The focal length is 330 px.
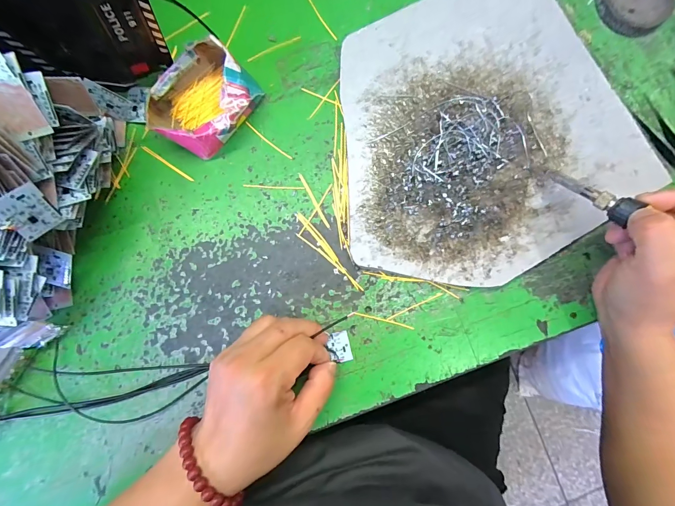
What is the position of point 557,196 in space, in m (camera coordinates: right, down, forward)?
(0.190, -0.049, 0.286)

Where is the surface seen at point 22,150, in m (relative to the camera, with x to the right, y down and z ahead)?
(-0.198, -0.065, 0.208)

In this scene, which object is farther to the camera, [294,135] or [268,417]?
[294,135]

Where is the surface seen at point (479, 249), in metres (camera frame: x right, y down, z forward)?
(0.120, -0.003, 0.279)

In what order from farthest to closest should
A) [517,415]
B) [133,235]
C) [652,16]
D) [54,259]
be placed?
[517,415], [652,16], [133,235], [54,259]

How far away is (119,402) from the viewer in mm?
263

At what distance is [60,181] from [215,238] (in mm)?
111

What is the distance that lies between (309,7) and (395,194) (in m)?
0.20

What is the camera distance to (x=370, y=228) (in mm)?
277

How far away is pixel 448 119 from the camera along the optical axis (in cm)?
28.8

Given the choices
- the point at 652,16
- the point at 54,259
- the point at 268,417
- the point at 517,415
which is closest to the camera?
the point at 268,417

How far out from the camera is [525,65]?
0.30 m

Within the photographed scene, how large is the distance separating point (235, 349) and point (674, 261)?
0.29 meters

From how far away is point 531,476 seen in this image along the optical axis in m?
0.95

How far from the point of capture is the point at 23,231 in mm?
211

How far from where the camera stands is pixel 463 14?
0.984 feet

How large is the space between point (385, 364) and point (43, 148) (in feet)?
0.96

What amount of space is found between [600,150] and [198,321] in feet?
1.24

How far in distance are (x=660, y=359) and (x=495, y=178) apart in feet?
0.58

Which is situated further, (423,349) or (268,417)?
(423,349)

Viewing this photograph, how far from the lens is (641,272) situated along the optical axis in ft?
0.72

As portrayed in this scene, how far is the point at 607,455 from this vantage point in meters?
0.28
